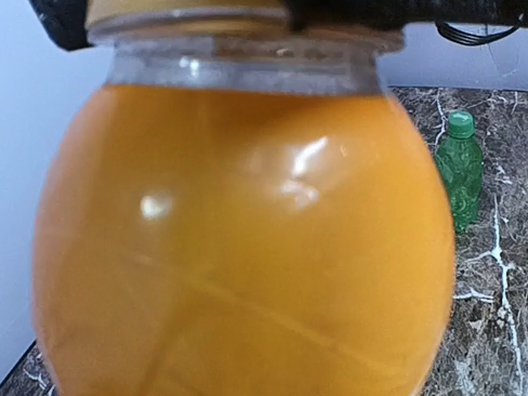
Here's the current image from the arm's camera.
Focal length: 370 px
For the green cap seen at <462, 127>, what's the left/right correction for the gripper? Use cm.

25 centimetres right

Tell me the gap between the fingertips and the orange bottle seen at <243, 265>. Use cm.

around 6 centimetres

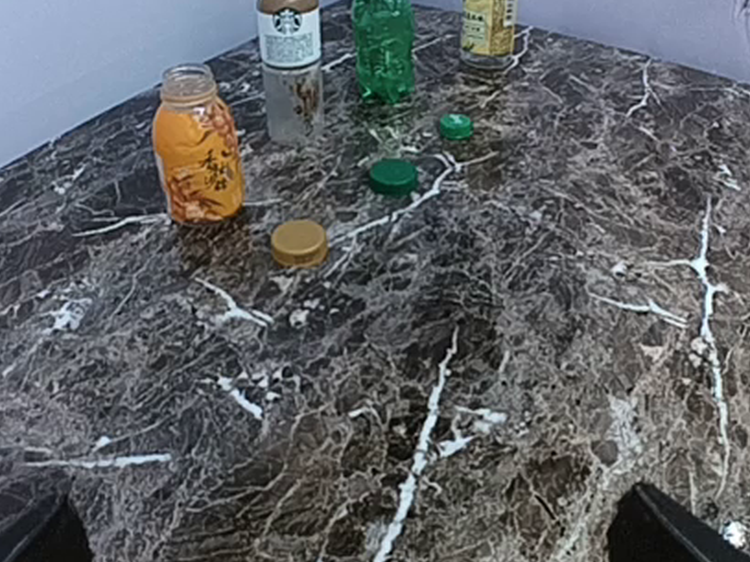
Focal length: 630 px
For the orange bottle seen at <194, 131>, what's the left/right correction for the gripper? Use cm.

10 centimetres left

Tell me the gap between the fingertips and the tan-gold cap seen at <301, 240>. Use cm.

around 35 centimetres

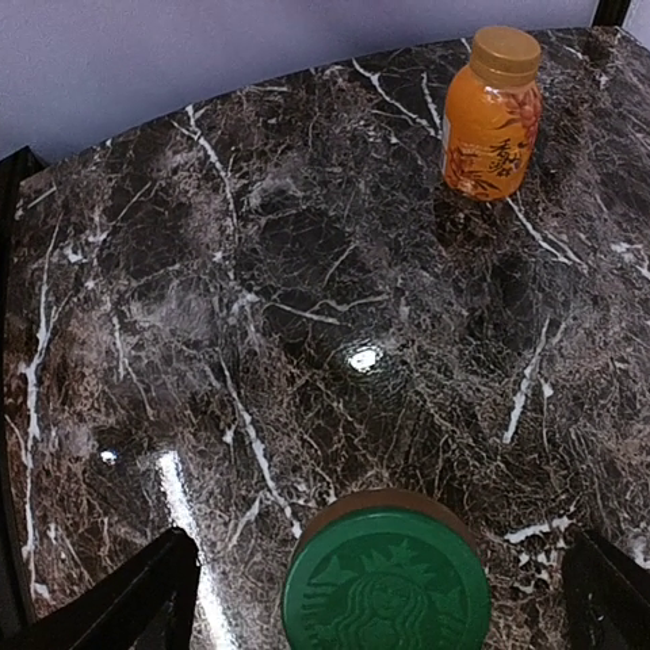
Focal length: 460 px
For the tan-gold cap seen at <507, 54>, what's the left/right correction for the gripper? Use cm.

7 centimetres right

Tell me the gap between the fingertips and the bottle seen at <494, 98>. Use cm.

around 24 centimetres

